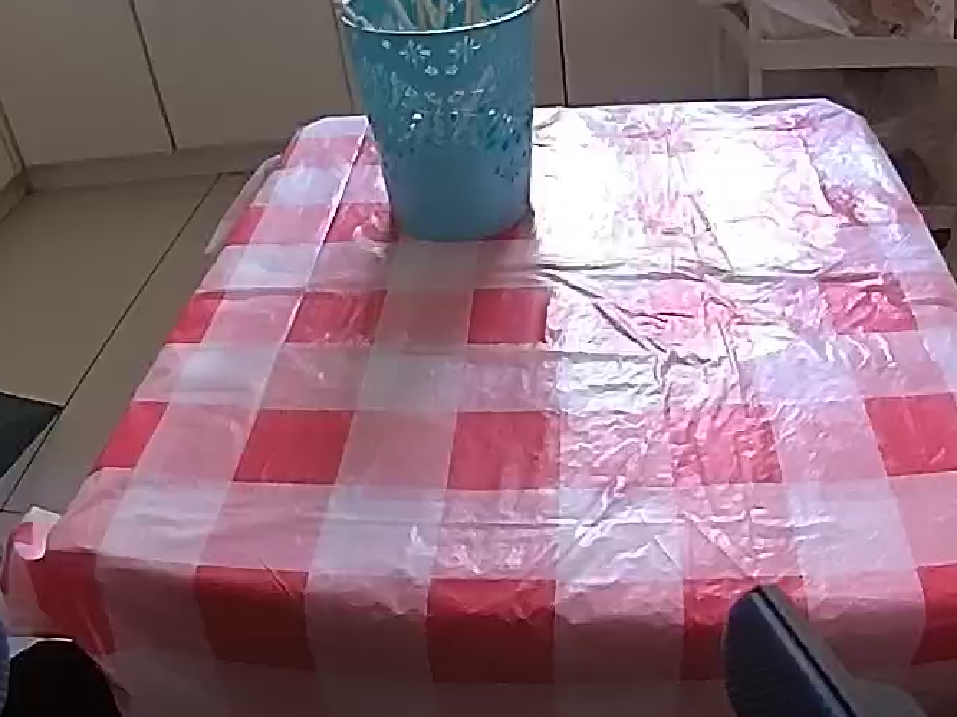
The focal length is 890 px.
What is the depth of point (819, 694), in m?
0.087
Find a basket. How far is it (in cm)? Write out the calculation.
Position in the image: (444, 92)
Opposite edges: (362, 106), (533, 106)
Span in pixels = 533 - 362 = 171 px
Physical span ≈ 11.1 cm
Depth = focal length * physical span / span in pixels = 890 * 11.1 / 171 = 57.8 cm
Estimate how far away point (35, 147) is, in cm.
172.4
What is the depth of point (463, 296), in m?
0.554
